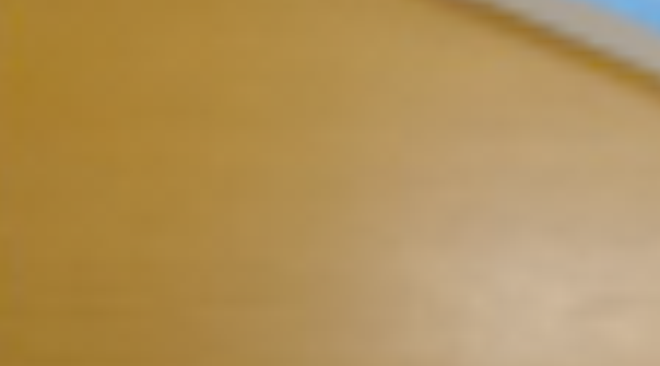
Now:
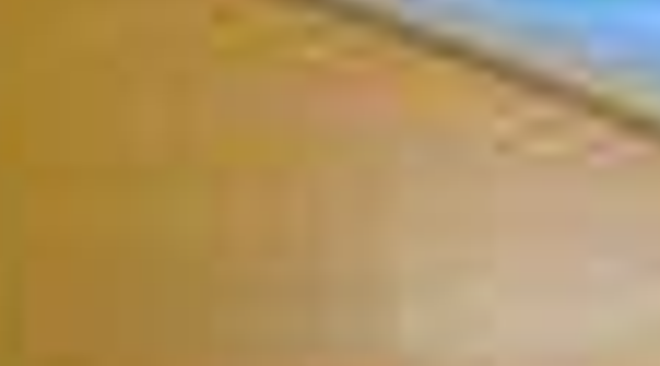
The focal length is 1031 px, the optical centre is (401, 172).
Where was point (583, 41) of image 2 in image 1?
[607, 4]
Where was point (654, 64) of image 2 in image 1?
out of view
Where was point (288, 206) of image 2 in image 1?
[314, 151]
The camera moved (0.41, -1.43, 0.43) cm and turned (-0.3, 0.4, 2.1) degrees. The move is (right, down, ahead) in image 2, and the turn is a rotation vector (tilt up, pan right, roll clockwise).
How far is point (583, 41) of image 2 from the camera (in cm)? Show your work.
In image 1: (607, 4)
Lens distortion: small
Corrected for the turn = (607, 4) rotated by (0.3, -0.4, -2.1) degrees = (593, -9)
Parallax in y = -9 - 41 = -50 px
Pixels from centre = -9 - 172 = -181 px
Depth = (focal length * move down - pixels from centre * move ahead) / parallax = (1031 * (-1.43) - (-181) * 0.43) / (-50) = (-1474.33 - (-77.83)) / (-50) = -1396.5 / (-50) = 27.9 cm
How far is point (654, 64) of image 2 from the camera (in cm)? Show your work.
In image 1: out of view, so can't triangulate
Depth: about 26.9 cm
